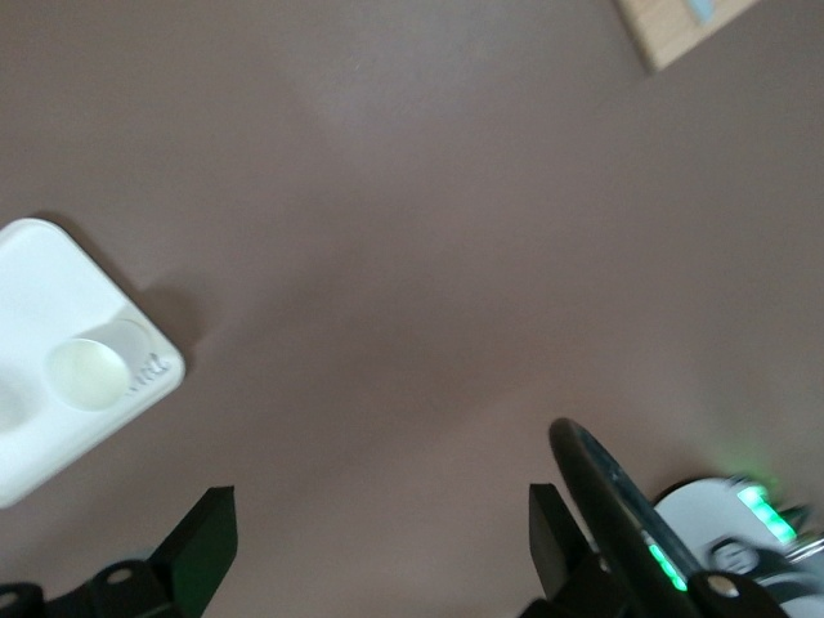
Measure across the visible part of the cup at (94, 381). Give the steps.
Physical size ≈ 7.1 cm
Opposite edges: (59, 346), (115, 402)
Apparent size = √((115 − 59)² + (402 − 346)²) = 79 px
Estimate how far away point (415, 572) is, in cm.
67.5
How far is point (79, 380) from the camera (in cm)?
48.3
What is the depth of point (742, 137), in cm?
52.6
